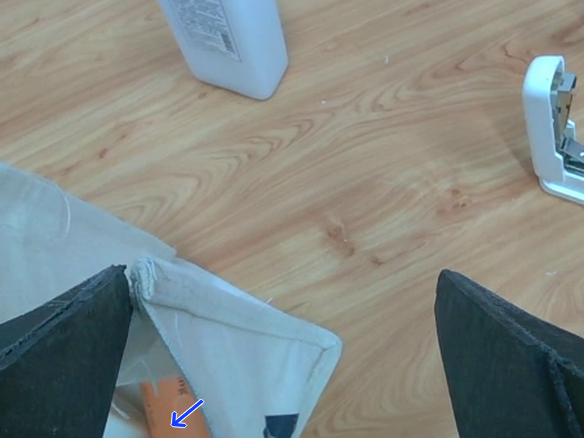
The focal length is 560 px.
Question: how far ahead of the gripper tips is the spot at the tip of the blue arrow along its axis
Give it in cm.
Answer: 3.0cm

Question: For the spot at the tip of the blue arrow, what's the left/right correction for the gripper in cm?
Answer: left by 6.5cm

